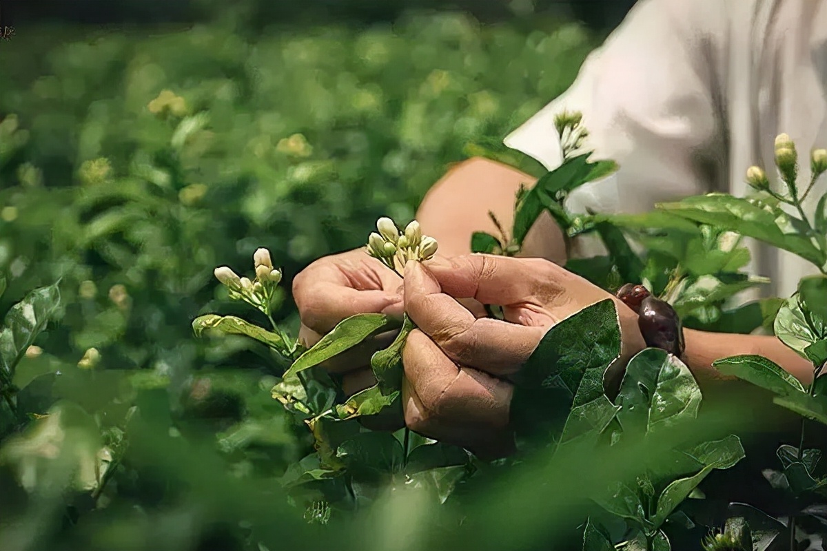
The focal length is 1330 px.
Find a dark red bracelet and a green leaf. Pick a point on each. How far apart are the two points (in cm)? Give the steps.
Dark red bracelet: at (654, 319), depth ~ 77.4 cm
Green leaf: at (340, 339), depth ~ 73.7 cm
Offset in the image plane ~ 18.1 cm
Depth offset = 77.4 - 73.7 = 3.7 cm
Distance = sqrt(offset in the image plane**2 + depth offset**2) = sqrt(18.1**2 + 3.7**2) = 18.5 cm
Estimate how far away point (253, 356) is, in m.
0.827
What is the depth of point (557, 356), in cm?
70.5
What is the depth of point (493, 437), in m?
0.712
